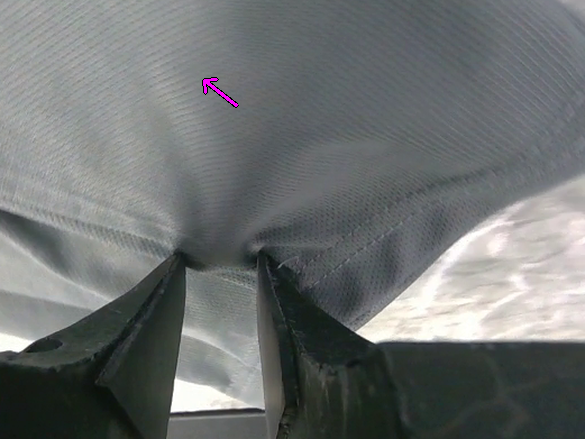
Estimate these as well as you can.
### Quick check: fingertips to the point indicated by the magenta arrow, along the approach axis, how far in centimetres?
0.9cm along the approach axis.

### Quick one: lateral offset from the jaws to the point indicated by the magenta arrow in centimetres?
Looks like 0.2cm left.

